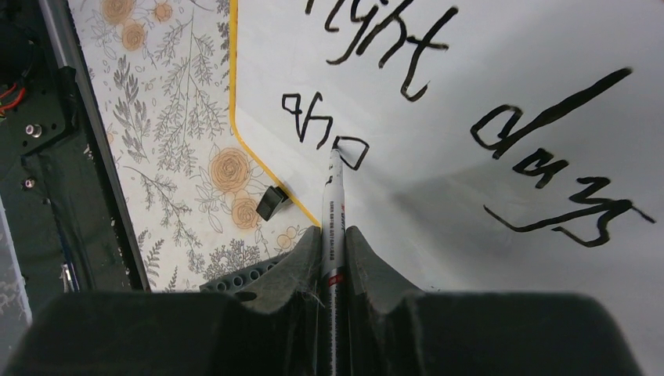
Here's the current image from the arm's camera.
What's the depth to the surface at x=534, y=217? [cm] A rough figure will do.
About 13 cm.
What's the camera depth reading for the surface at x=387, y=286? [cm] A rough figure will do.
About 8 cm.
10 cm — is the surface at x=302, y=30 closer than that to the camera?
No.
The surface at x=92, y=175 — depth? [cm] A rough figure will do.
About 33 cm.
The surface at x=571, y=226 is how far from the surface at x=387, y=286? [cm] A rough figure will do.
About 8 cm.
Need depth of the surface at x=347, y=207 from the camera. [cm] A rough figure will do.
About 21 cm.
If you stretched a string from the surface at x=448, y=99 straight to the surface at x=347, y=207, how long would it be? [cm] A rough figure will do.
About 10 cm.
